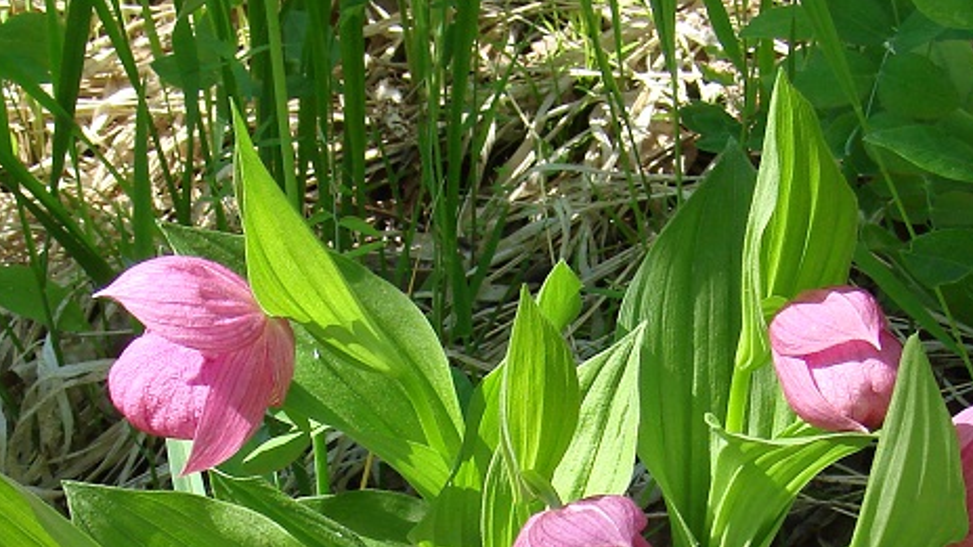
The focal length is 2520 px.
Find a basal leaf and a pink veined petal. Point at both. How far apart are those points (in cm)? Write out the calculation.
Basal leaf: pixel (690, 334), depth: about 85.4 cm
Pink veined petal: pixel (191, 302), depth: about 79.3 cm
Offset in the image plane: about 16.5 cm
Depth offset = 85.4 - 79.3 = 6.1 cm
Distance = sqrt(offset in the image plane^2 + depth offset^2) = sqrt(16.5^2 + 6.1^2) = 17.6 cm
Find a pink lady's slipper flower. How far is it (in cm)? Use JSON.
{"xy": [198, 357], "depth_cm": 79.7}
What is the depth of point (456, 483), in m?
0.837
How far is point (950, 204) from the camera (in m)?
1.015
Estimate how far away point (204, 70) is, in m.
1.096
